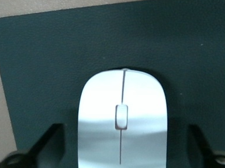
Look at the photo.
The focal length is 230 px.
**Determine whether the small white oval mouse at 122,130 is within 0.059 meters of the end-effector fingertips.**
yes

